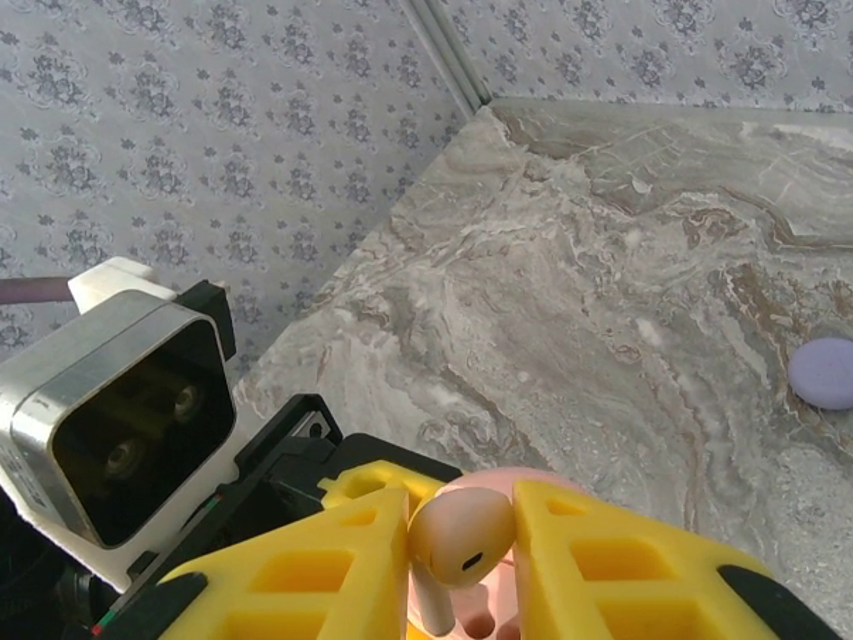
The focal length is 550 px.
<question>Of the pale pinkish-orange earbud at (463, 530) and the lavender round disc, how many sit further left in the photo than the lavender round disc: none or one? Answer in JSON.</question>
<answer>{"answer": "one"}</answer>
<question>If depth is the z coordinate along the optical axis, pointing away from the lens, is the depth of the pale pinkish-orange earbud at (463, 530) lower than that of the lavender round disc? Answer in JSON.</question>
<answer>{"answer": "yes"}</answer>
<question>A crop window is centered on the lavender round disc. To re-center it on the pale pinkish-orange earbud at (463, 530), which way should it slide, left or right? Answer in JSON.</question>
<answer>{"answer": "left"}</answer>
